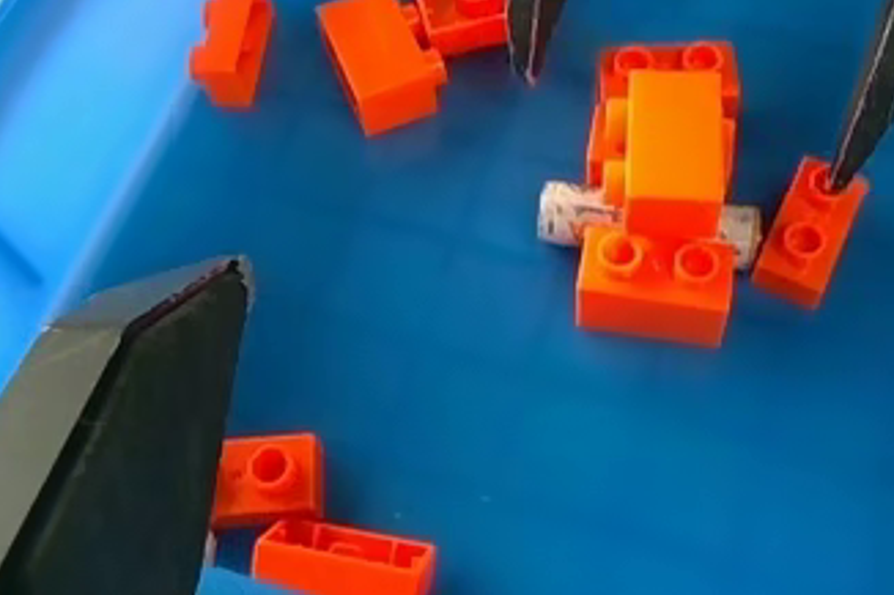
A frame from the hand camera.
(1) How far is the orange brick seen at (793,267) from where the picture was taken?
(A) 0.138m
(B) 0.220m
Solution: (B) 0.220m
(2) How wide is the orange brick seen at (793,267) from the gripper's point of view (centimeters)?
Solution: 1.5cm.
